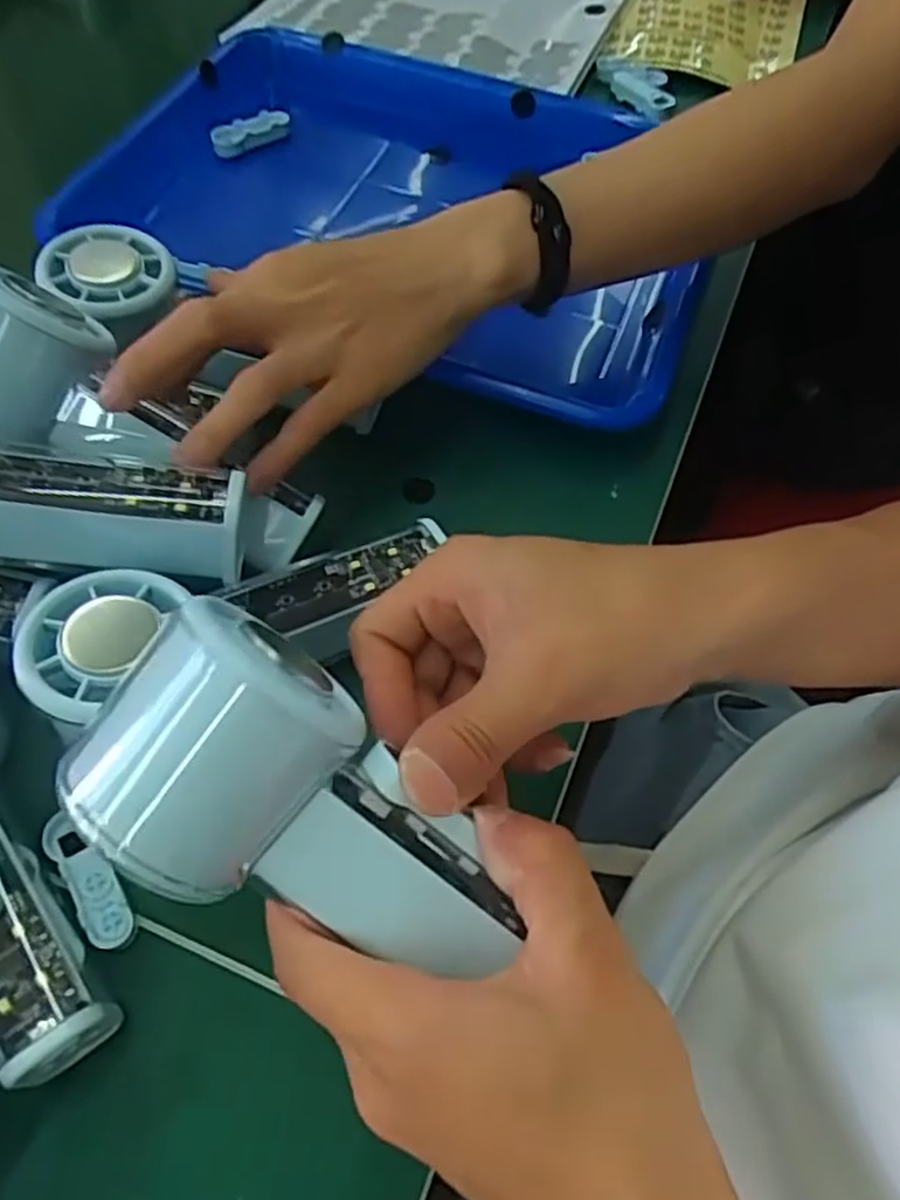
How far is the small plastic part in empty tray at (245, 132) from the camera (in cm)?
48.1
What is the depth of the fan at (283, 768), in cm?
22.1
